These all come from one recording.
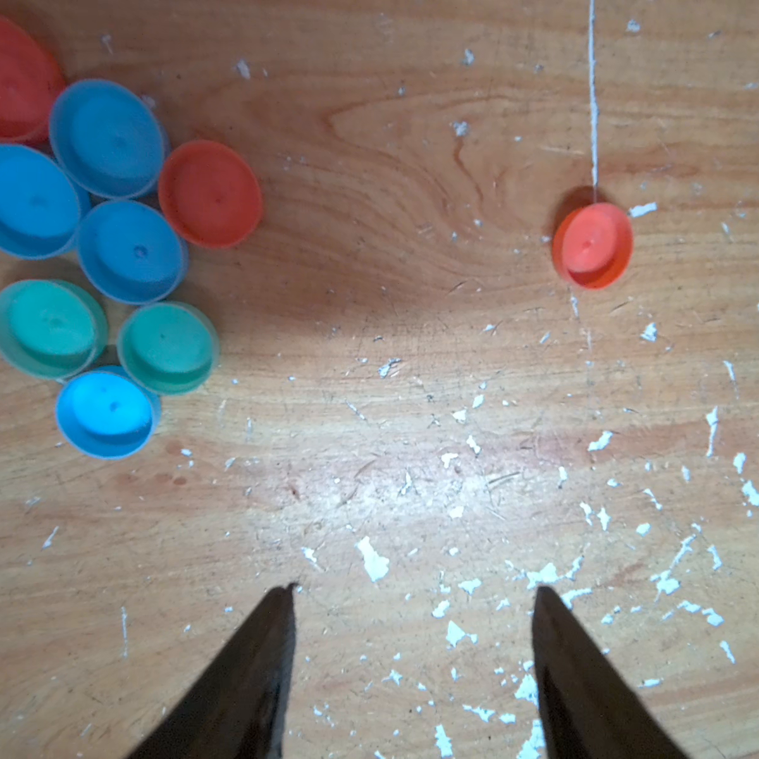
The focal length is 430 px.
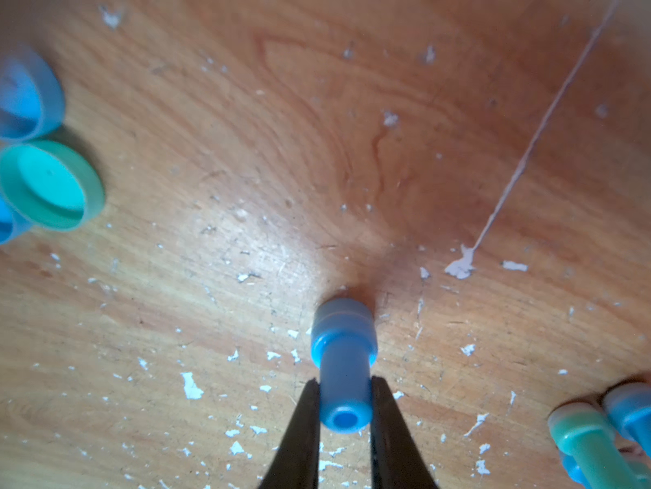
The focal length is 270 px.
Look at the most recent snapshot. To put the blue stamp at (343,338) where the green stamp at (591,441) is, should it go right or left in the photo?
Right.

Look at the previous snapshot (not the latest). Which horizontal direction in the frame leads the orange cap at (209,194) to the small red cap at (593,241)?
Right.

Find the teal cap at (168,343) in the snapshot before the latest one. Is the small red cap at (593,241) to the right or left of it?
Right.

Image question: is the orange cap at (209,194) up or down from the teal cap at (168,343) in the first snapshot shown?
Up.

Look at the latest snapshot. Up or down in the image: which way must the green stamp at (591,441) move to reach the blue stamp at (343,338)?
Up.

